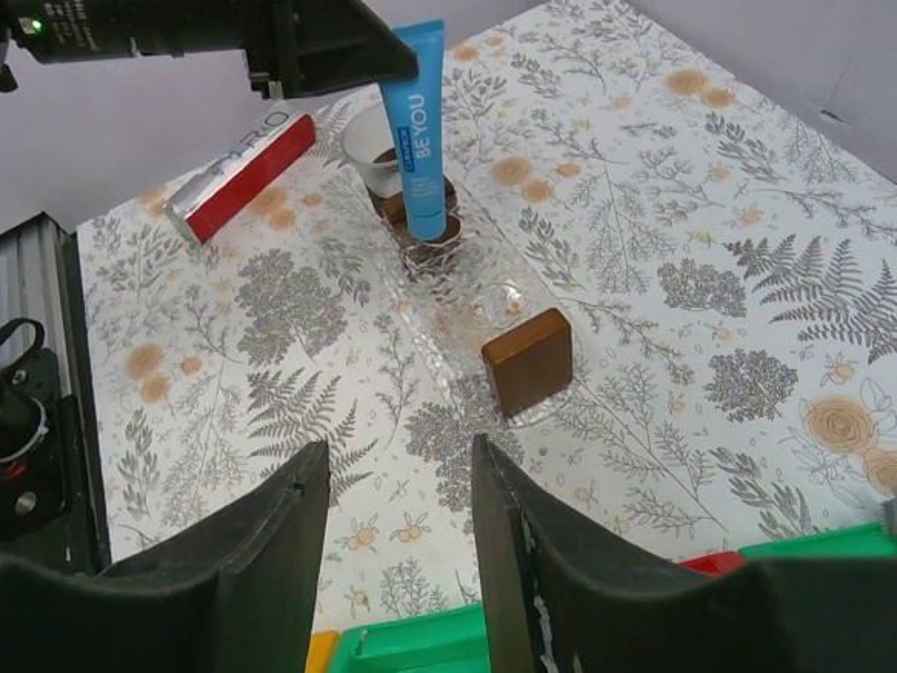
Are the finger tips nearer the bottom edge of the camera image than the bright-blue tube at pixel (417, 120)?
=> Yes.
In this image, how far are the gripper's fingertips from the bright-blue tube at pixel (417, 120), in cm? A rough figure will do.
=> ~30 centimeters.
